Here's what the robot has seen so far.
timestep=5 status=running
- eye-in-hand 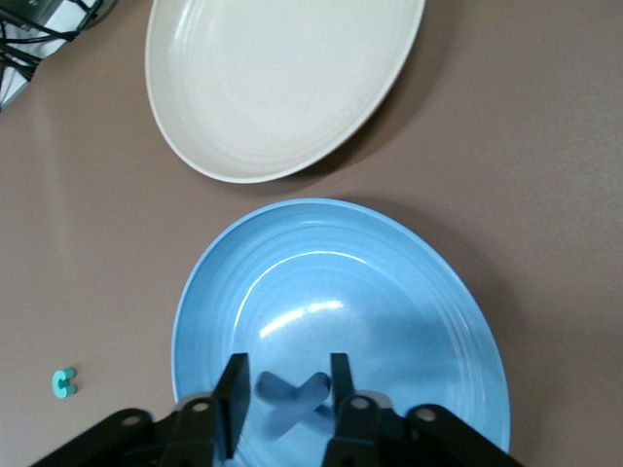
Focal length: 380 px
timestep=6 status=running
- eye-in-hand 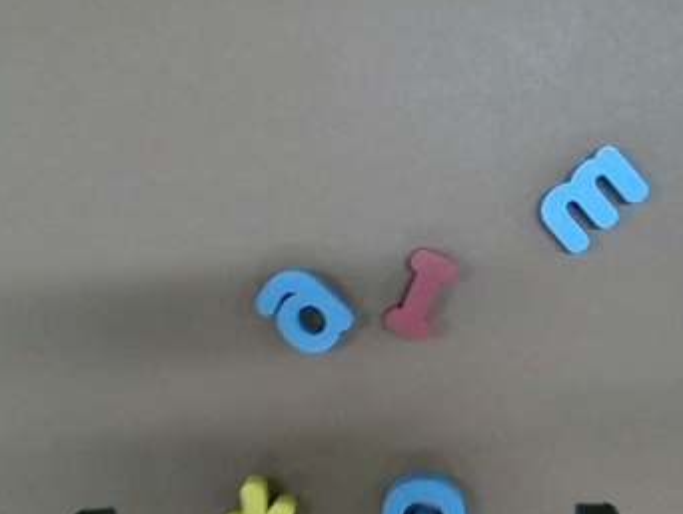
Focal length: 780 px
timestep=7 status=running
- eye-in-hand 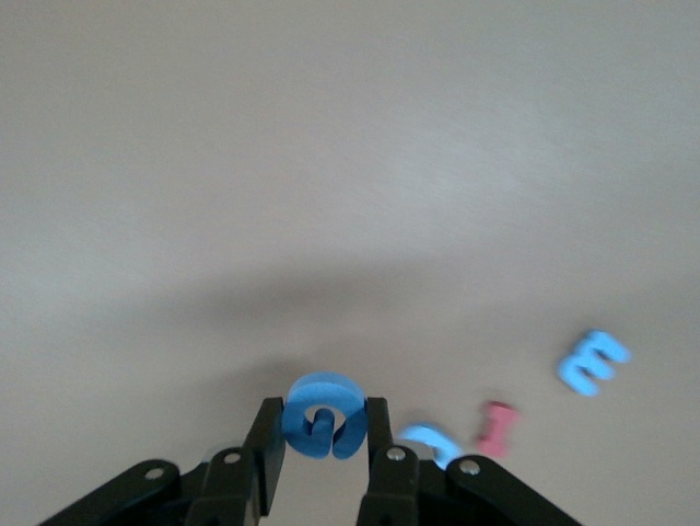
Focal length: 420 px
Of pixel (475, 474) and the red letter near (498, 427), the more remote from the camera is the red letter near (498, 427).
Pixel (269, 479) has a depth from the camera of 128 mm.
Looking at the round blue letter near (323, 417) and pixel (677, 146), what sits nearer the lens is the round blue letter near (323, 417).
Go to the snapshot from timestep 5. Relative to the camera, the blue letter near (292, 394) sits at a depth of 142 mm.
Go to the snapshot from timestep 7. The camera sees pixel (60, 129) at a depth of 259 mm.
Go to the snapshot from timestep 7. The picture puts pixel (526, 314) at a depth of 253 mm.
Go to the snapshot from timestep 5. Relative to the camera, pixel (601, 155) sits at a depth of 170 mm.
